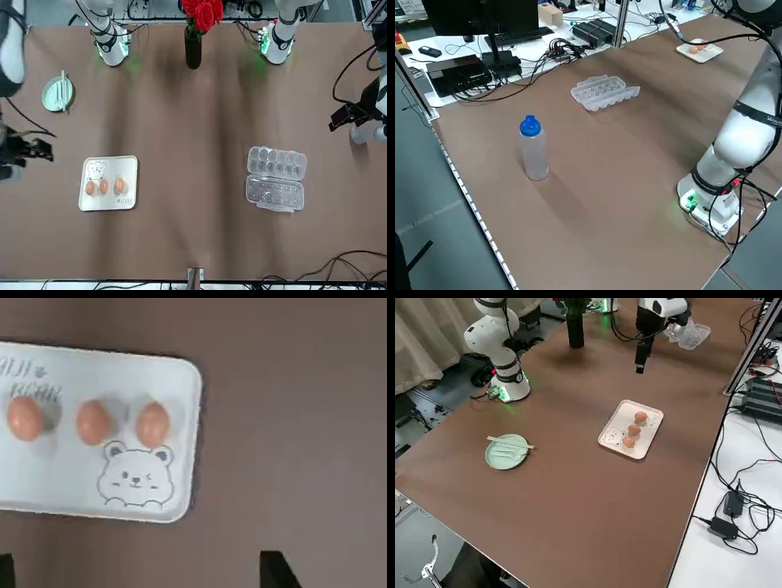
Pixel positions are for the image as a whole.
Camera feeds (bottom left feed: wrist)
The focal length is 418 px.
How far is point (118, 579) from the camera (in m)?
0.581
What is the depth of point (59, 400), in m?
0.553
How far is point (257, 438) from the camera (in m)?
0.565
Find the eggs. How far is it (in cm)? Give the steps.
Pixel: (93, 422)
Opposite edges: (81, 406), (105, 439)
Size in the image = sqrt((105 - 81)^2 + (439 - 406)^2) = 41 px
Actual size: about 5.2 cm
Distance from the camera = focal length * actual size / size in the image = 418 * 5.2 / 41 = 53.0 cm
